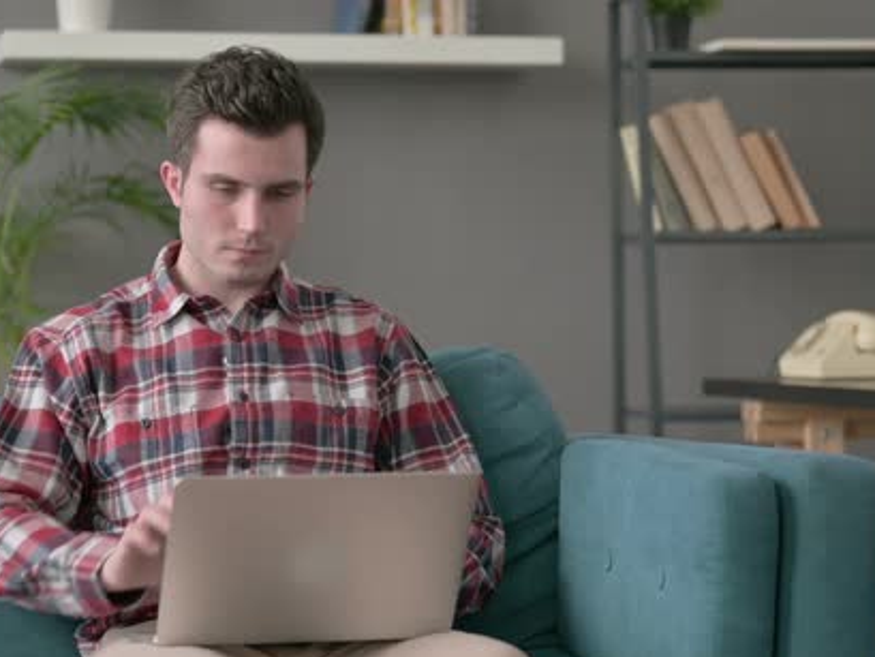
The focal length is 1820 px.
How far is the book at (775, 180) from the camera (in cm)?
386.5
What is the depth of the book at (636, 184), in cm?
388.1
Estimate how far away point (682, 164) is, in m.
3.863
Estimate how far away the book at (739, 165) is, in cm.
384.6
